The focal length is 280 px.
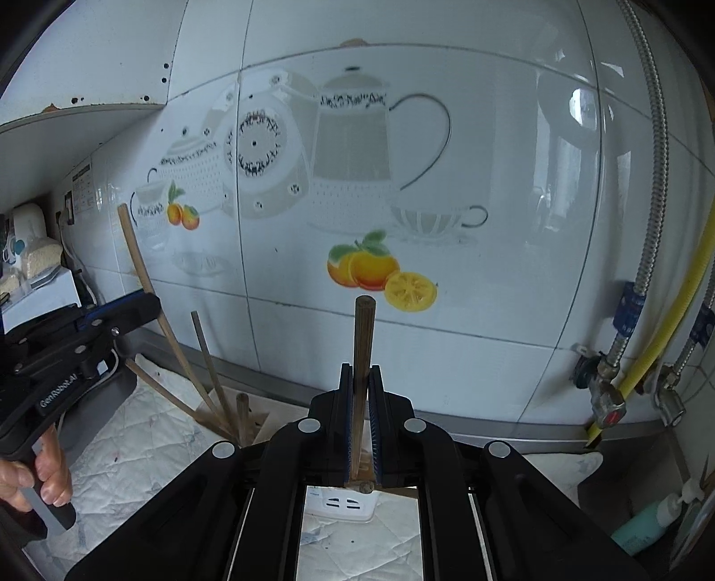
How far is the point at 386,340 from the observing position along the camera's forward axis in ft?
0.873

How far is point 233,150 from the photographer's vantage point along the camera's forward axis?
221 mm

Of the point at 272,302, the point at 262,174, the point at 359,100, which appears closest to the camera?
the point at 359,100

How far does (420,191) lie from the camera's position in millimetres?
198

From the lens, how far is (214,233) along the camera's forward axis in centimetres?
26.9

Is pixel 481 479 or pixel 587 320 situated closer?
pixel 481 479

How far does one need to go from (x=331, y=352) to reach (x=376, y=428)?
0.710ft

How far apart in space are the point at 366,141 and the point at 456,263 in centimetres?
12.3

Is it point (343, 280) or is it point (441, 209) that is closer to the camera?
point (441, 209)

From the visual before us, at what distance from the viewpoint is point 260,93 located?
0.189 metres

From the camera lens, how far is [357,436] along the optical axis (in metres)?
0.133

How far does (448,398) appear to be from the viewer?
10.93 inches

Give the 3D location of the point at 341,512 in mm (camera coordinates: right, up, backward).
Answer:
(-17, -233, -244)

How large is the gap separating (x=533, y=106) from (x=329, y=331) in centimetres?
28.4

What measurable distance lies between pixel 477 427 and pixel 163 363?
48.7 centimetres

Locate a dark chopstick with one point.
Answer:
[363, 335]

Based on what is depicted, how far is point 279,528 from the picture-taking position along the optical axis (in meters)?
0.039

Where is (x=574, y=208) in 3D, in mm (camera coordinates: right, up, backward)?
(178, 78, -162)
